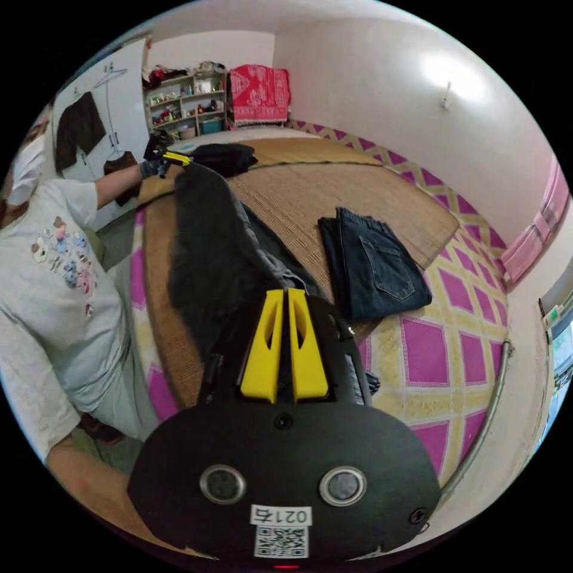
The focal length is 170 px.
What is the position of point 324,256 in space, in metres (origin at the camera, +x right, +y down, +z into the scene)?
(0.095, -0.088, 0.410)

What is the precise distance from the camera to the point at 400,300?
0.317m

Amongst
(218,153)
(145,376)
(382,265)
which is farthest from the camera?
(218,153)

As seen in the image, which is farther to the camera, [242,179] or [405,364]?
[242,179]

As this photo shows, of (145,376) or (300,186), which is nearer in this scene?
(145,376)

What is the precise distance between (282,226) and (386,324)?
36.8 centimetres

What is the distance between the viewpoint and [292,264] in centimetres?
37.8

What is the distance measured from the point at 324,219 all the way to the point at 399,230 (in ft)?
1.082

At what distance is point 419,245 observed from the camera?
51.1 cm

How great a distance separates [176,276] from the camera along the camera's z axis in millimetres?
330

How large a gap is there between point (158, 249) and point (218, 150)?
1.889 feet

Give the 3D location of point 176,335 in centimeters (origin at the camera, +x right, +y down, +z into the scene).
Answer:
(-21.1, 8.2, 28.0)

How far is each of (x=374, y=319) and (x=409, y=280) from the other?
5.60 inches

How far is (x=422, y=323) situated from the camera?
338 millimetres

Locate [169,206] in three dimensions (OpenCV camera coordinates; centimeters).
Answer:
(-42.8, -31.4, 48.7)

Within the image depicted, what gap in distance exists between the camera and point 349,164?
0.886 meters

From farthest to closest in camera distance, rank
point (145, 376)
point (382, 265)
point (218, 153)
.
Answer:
1. point (218, 153)
2. point (382, 265)
3. point (145, 376)

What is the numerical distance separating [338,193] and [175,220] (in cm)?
62.9

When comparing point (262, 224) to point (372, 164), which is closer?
point (262, 224)

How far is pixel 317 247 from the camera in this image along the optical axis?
42.6 cm

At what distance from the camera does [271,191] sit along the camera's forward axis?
56.4 centimetres

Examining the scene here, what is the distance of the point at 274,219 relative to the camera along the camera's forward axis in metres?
0.473

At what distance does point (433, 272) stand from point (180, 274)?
0.739 m
